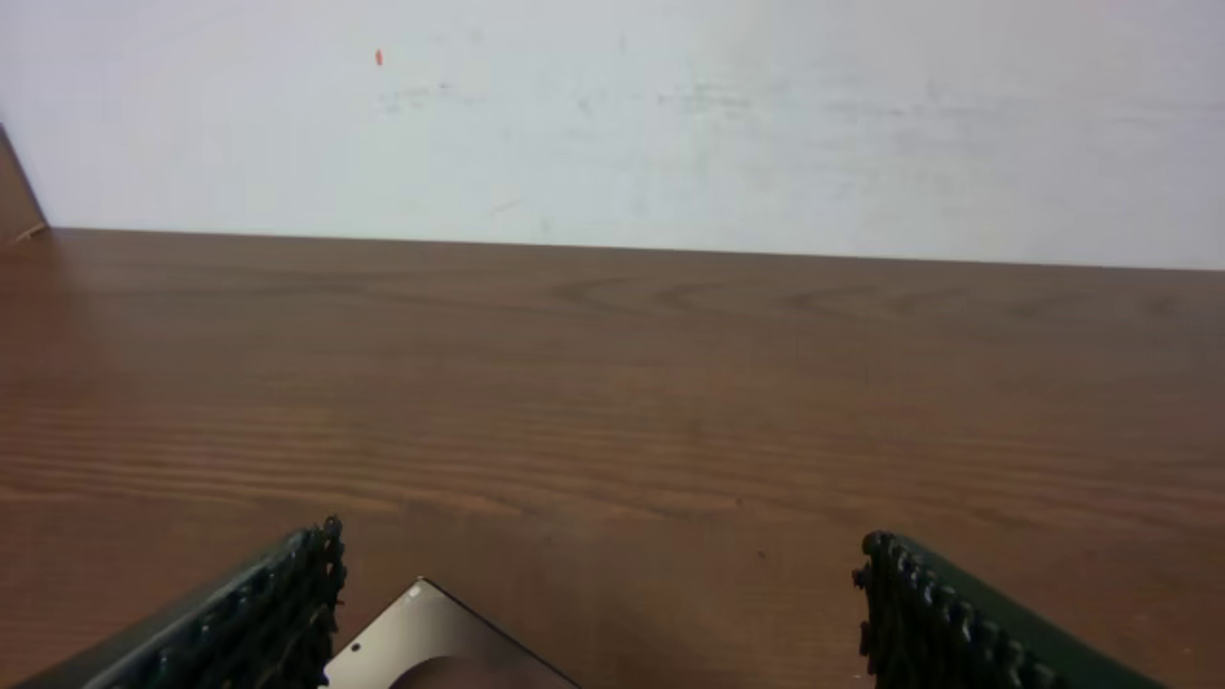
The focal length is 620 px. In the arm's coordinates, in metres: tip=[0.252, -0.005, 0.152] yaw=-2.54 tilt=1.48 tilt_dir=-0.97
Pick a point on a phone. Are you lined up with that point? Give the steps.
Phone: pixel (431, 647)
Going straight down, the gripper lands: below the picture
Error right in the picture ≈ -0.067 m
Error up in the picture ≈ 0.085 m
Picture right, in the arm's axes = (cos(yaw), sin(yaw)) = (cos(-2.54), sin(-2.54)) = (-0.824, -0.566)
Picture up, in the arm's axes = (-sin(yaw), cos(yaw)) = (0.566, -0.824)
Move = error right × picture right + error up × picture up = -0.067 × (-0.824, -0.566) + 0.085 × (0.566, -0.824) = (0.103, -0.032) m
New position = tip + move = (0.252, -0.005) + (0.103, -0.032) = (0.355, -0.037) m
Length of the move = √(0.103² + (-0.032)²) = 0.108 m
Lined up (within 0.02 m)? 0.108 ≥ 0.02, so no
